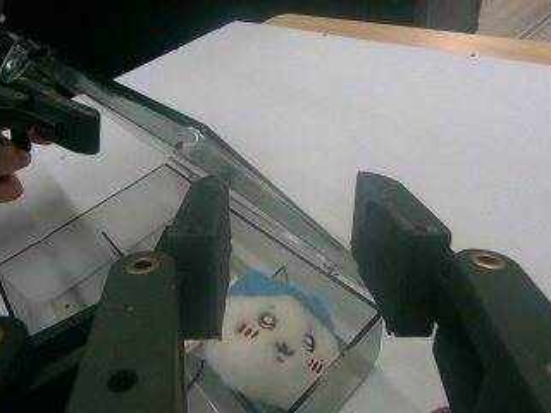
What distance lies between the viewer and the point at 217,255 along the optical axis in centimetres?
7.9

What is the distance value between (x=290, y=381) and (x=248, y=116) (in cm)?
28.4

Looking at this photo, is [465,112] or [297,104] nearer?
[465,112]

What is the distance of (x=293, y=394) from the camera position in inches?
5.88

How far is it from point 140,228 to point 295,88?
235mm

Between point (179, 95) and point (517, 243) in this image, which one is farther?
point (179, 95)

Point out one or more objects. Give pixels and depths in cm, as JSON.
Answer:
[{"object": "blue cap", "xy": [272, 331], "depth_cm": 15.5}]

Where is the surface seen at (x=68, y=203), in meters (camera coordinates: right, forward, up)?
(-0.182, 0.322, 0.002)

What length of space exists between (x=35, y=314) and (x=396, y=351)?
0.686 ft

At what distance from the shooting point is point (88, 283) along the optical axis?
24.7 centimetres

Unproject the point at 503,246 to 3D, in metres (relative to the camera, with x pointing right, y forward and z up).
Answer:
(0.131, 0.216, -0.023)

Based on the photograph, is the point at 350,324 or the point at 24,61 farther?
the point at 24,61

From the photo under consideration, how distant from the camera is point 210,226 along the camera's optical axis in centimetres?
7.8

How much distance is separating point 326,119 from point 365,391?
0.245 meters

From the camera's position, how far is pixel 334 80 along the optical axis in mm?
406

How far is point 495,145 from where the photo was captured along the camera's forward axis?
0.283 metres

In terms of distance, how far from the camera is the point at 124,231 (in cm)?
25.5

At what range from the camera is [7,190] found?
0.270 metres
